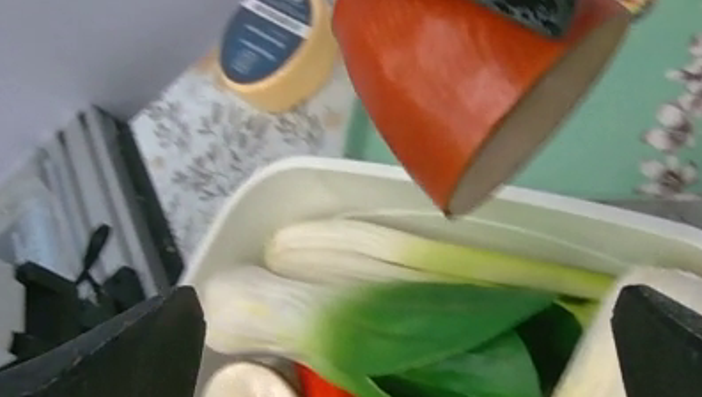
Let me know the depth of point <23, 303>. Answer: 19 inches
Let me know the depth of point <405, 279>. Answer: 19 inches
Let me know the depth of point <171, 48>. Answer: 31 inches
